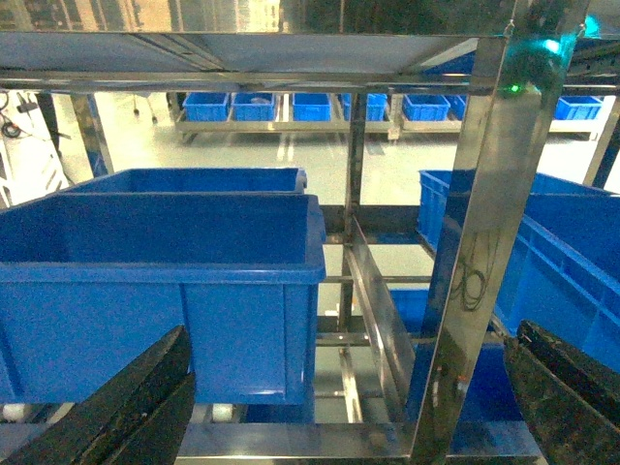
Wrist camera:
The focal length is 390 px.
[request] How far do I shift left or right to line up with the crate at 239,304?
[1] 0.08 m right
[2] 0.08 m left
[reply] [2] 0.08 m left
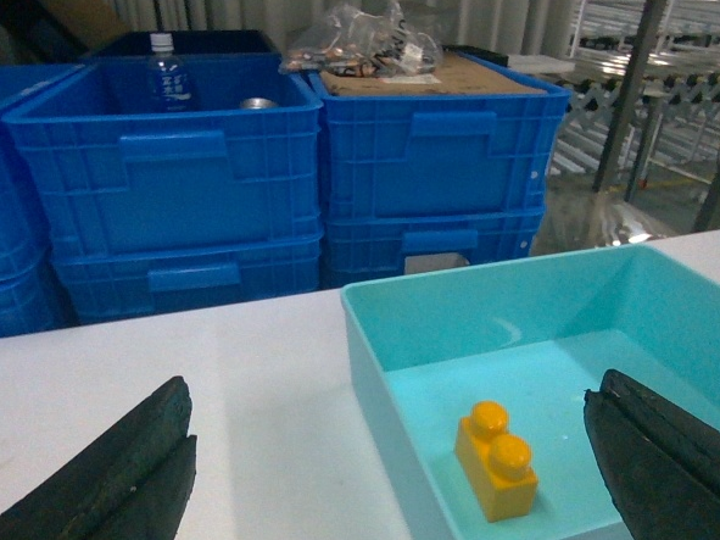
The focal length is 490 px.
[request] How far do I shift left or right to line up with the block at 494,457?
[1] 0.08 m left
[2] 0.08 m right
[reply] [2] 0.08 m right
